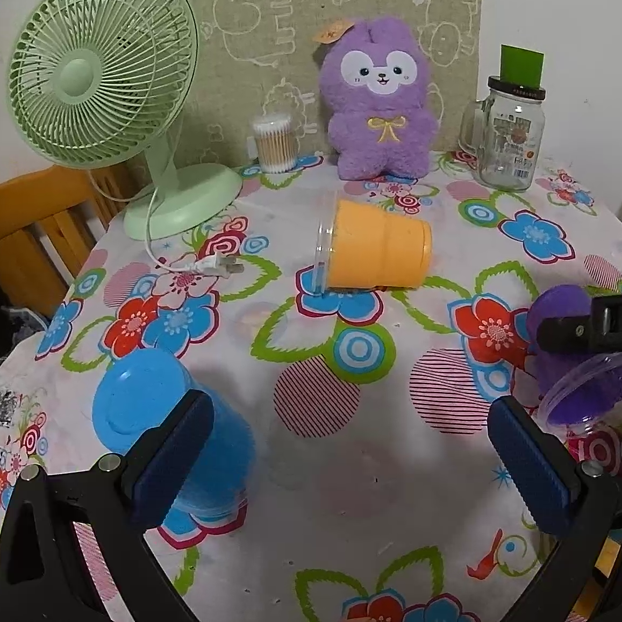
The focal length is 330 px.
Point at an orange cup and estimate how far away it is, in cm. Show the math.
Location: (367, 247)
Edges: (369, 288), (378, 207)
Apparent size = √((378 - 369)² + (288 - 207)²) = 81 px
Actual size ≈ 5.9 cm
Depth = focal length · actual size / apparent size = 330 · 5.9 / 81 = 24.0 cm
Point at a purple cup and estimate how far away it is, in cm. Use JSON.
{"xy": [585, 402], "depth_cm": 16.1}
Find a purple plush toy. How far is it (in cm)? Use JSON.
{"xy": [376, 70], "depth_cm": 32.0}
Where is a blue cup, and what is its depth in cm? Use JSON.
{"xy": [137, 392], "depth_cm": 11.6}
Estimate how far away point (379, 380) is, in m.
0.207
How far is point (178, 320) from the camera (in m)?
0.250
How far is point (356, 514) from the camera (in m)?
0.149
